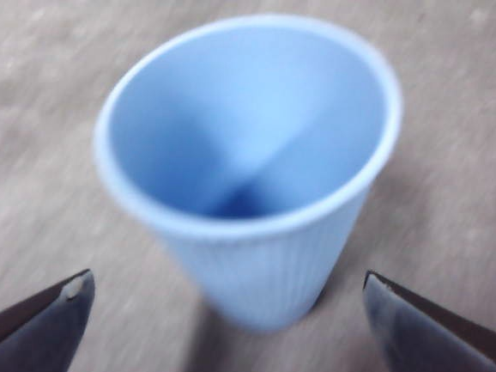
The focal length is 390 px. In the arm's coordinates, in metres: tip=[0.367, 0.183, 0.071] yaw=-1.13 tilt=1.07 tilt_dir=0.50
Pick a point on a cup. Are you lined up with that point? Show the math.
Cup: at (250, 171)
Where the gripper would land if lowered vertically: (237, 315)
Error right in the image ~ 0.008 m
Error up in the image ~ 0.050 m
Image right, in the arm's axes = (cos(yaw), sin(yaw)) = (cos(-1.13), sin(-1.13)) = (0.427, -0.904)
Image up, in the arm's axes = (-sin(yaw), cos(yaw)) = (0.904, 0.427)
Move = error right * image right + error up * image up = 0.008 * (0.427, -0.904) + 0.050 * (0.904, 0.427) = (0.049, 0.014) m
New position = tip + move = (0.367, 0.183) + (0.049, 0.014) = (0.416, 0.197) m
Distance to move = sqrt(0.049**2 + 0.014**2) = 0.051 m
Lined up (within 0.02 m)? 0.051 >= 0.02, so no
